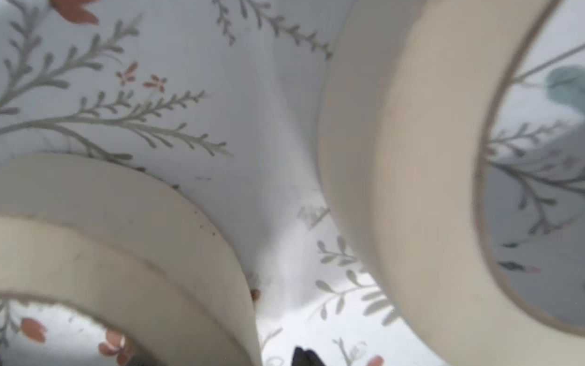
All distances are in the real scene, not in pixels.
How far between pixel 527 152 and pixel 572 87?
0.061 ft

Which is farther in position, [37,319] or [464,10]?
[37,319]

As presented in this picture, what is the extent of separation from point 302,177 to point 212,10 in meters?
0.049

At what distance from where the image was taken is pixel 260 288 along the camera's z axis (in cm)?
10.3

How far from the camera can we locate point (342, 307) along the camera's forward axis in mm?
111

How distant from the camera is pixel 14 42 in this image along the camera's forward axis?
0.232ft

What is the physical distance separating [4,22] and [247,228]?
0.085 metres

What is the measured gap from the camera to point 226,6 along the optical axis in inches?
3.16

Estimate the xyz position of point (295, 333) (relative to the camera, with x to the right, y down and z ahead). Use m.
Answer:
(0.000, 0.048, 0.111)

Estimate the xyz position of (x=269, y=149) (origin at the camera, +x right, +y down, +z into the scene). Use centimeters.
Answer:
(-0.7, -0.9, 9.2)

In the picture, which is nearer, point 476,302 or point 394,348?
point 476,302

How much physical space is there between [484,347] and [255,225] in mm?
60

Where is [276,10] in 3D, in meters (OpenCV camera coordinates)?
(-0.005, -0.042, 0.083)

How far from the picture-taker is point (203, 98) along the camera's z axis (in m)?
0.085

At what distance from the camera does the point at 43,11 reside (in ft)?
0.232

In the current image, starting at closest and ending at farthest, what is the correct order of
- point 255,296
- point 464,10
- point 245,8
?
point 464,10
point 245,8
point 255,296

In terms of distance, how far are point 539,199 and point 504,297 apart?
5.0 centimetres

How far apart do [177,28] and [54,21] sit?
0.032 metres

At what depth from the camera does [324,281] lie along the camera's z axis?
0.107 m

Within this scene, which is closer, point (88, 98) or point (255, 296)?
point (88, 98)

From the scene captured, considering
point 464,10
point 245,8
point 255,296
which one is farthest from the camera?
point 255,296

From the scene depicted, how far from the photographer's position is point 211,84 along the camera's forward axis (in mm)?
84

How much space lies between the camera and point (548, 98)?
10.4 cm
